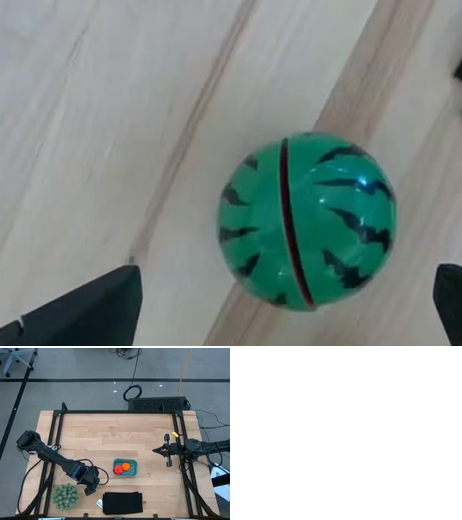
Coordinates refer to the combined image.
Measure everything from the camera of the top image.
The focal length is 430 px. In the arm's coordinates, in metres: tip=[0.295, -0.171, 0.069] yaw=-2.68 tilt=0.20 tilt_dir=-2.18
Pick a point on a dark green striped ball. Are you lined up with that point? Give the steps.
Dark green striped ball: pixel (306, 222)
Spot straight below the gripper: (278, 265)
Offset right in the picture ≈ 0.008 m
Offset up in the picture ≈ 0.013 m
Picture right, in the arm's axes = (cos(yaw), sin(yaw)) = (cos(-2.68), sin(-2.68)) = (-0.895, -0.445)
Picture up, in the arm's axes = (-sin(yaw), cos(yaw)) = (0.445, -0.895)
Move = offset right * picture right + offset up * picture up = 0.008 * (-0.895, -0.445) + 0.013 * (0.445, -0.895) = (-0.001, -0.015) m
New position = tip + move = (0.295, -0.171) + (-0.001, -0.015) = (0.294, -0.186) m
Length of the move = sqrt((-0.001)^2 + (-0.015)^2) = 0.015 m
Lined up (within 0.02 m)? 0.015 < 0.02, so yes
